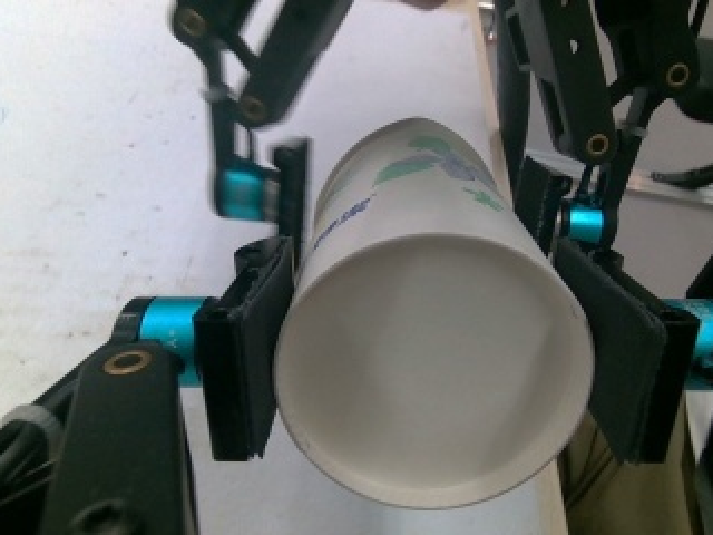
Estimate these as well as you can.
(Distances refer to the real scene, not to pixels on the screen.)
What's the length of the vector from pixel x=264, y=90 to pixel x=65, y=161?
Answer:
That's roughly 22.3 centimeters.
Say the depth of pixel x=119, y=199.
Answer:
27.0 centimeters, roughly.
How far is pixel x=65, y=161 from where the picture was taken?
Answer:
Somewhere near 28.4 centimeters.
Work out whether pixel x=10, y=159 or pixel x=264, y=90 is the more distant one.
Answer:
The farther one is pixel x=10, y=159.
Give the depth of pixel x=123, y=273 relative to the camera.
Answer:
About 24.2 centimeters.
